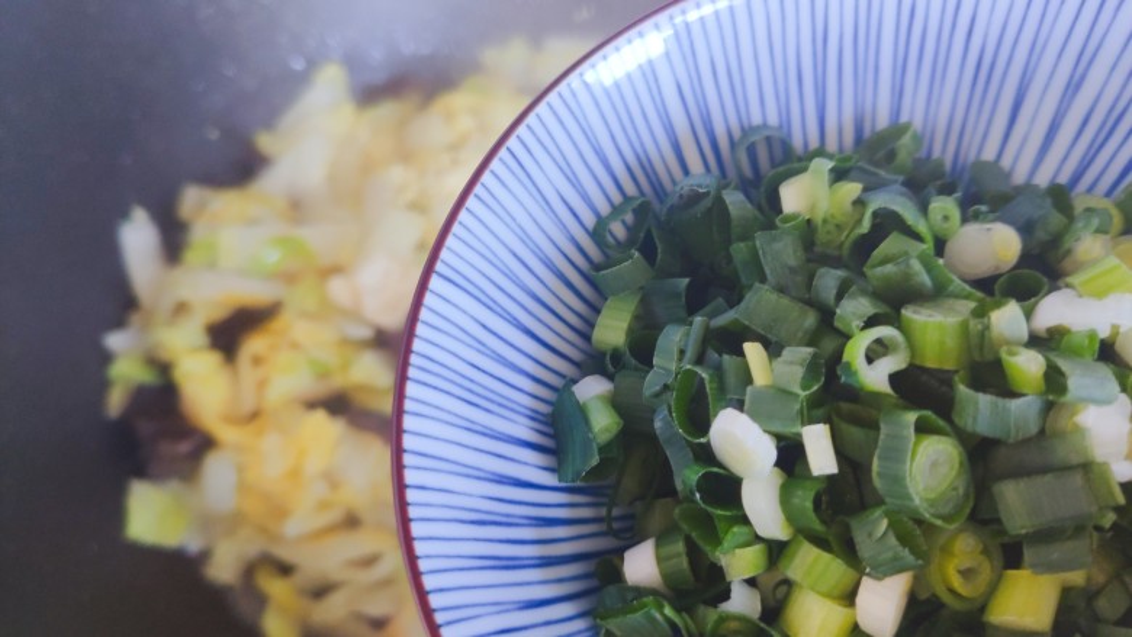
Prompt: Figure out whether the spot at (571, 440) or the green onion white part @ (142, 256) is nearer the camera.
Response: The spot at (571, 440).

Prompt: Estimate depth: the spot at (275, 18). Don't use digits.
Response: Thirty-four centimetres.

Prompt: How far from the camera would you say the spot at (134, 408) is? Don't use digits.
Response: Thirty-one centimetres.

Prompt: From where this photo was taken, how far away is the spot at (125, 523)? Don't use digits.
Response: Thirty centimetres.

